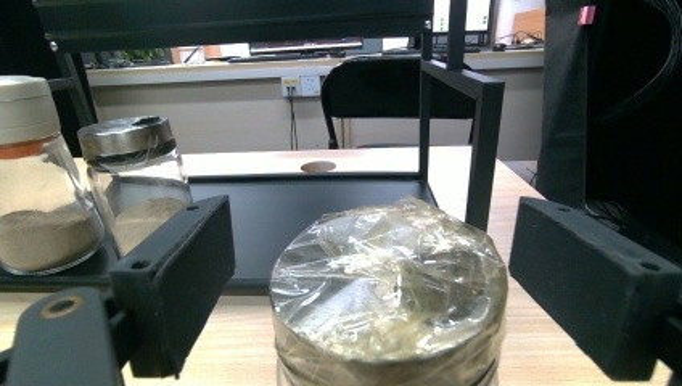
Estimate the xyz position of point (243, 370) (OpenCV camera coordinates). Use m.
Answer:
(-0.056, 0.104, 0.205)

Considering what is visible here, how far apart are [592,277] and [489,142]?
111 mm

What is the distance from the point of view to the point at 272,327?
23.6 cm

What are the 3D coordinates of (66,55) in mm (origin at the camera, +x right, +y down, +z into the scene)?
(-300, -153, 382)

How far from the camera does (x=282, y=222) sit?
342 mm

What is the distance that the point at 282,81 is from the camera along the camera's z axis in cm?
161.1

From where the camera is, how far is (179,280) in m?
0.073

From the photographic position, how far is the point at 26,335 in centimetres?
5.5

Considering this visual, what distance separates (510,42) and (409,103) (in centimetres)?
128.7

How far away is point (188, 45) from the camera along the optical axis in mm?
370

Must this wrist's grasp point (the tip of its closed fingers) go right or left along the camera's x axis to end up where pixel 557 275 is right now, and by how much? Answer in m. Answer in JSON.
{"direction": "right", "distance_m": 0.042}

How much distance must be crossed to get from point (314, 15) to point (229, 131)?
1487mm

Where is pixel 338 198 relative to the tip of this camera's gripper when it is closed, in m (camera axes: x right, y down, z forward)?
(-0.010, -0.004, 0.271)

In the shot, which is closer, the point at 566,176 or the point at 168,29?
the point at 168,29

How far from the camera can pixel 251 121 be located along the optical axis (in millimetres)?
1711

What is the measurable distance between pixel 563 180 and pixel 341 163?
3.758 ft

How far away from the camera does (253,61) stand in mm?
1657

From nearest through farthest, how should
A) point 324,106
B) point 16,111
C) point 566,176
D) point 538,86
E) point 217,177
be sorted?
point 16,111
point 217,177
point 324,106
point 566,176
point 538,86

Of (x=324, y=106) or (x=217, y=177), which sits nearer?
(x=217, y=177)

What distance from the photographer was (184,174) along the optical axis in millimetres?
244

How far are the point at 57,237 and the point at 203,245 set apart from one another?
0.779 ft

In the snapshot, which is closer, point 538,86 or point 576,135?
point 576,135

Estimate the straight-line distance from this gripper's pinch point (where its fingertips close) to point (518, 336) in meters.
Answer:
0.155

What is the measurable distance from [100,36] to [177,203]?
0.865ft

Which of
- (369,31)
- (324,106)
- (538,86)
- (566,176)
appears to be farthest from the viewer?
(538,86)

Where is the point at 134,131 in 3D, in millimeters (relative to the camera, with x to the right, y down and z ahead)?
(-125, -39, 213)

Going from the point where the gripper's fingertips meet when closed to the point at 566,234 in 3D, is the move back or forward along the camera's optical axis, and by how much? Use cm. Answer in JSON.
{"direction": "back", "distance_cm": 3.4}
